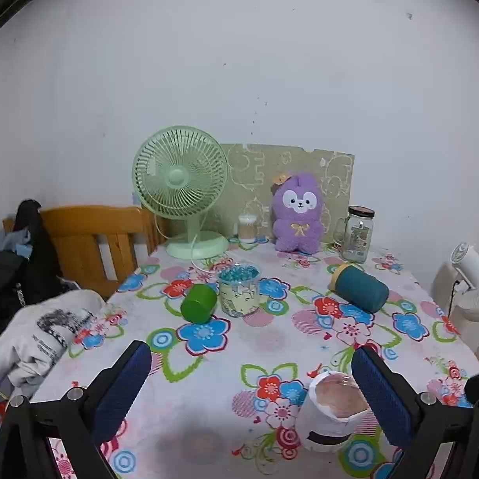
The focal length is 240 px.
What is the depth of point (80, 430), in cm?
4.6
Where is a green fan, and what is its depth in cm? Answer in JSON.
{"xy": [185, 185], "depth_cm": 47.5}
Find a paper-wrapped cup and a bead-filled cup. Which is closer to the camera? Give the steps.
Paper-wrapped cup: at (334, 418), depth ~ 16.6 cm
Bead-filled cup: at (240, 287), depth ~ 37.1 cm
Depths: 16.6 < 37.1
Answer: paper-wrapped cup
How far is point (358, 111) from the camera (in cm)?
53.6
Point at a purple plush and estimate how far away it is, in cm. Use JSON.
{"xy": [297, 214], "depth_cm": 60.7}
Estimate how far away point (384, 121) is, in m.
0.54
